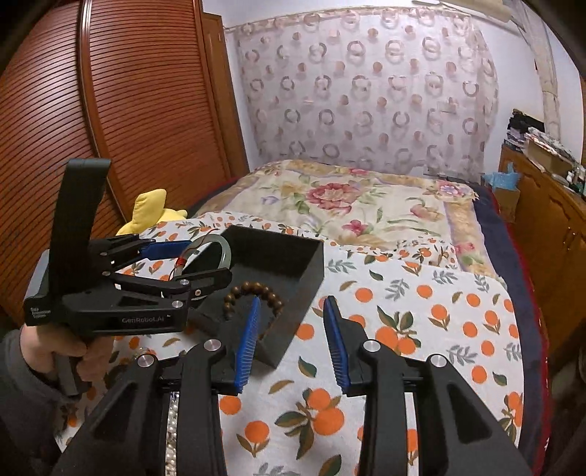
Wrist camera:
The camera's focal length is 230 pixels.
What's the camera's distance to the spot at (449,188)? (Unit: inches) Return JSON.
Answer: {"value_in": 39}
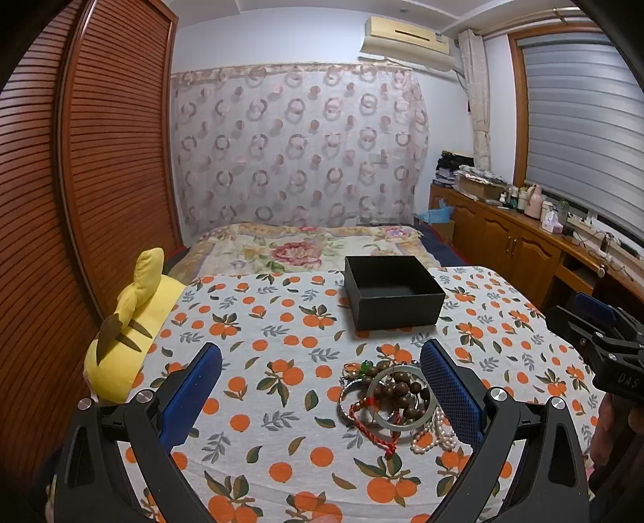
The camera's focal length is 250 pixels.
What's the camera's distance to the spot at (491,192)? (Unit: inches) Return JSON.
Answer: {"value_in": 59}
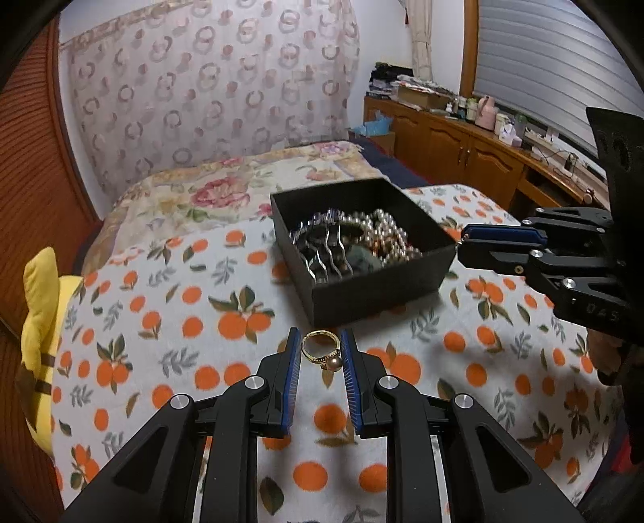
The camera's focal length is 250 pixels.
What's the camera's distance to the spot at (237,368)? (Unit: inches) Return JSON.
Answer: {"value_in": 7}
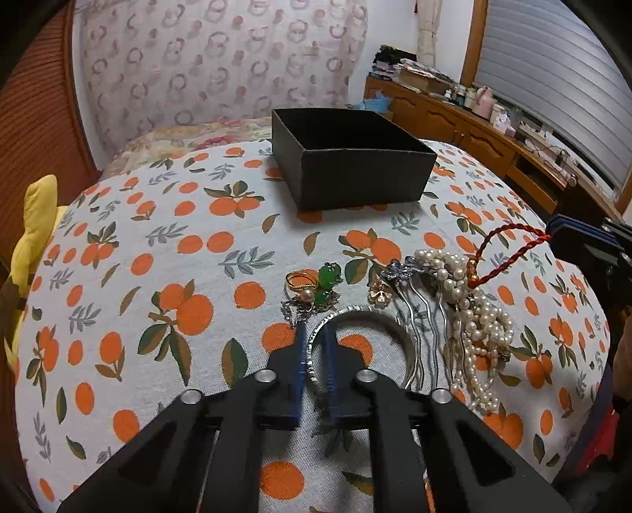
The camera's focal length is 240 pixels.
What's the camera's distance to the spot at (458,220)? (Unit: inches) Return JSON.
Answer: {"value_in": 9}
